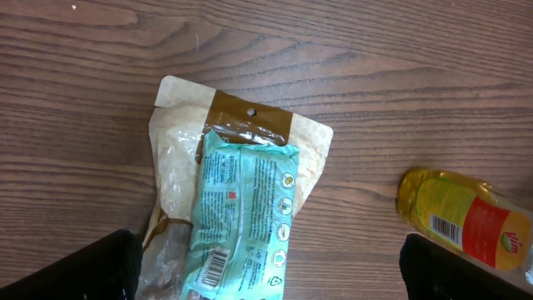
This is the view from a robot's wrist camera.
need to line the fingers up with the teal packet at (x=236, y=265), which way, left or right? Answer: Horizontally, the teal packet is offset from the gripper to the left.
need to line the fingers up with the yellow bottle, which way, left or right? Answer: Horizontally, the yellow bottle is offset from the gripper to the right.
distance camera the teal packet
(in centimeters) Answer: The estimated depth of the teal packet from the camera is 19.8 centimeters.
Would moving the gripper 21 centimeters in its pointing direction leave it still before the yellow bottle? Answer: No.
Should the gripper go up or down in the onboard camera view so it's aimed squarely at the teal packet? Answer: For the jaws to point directly at the teal packet, the camera frame direction is down.
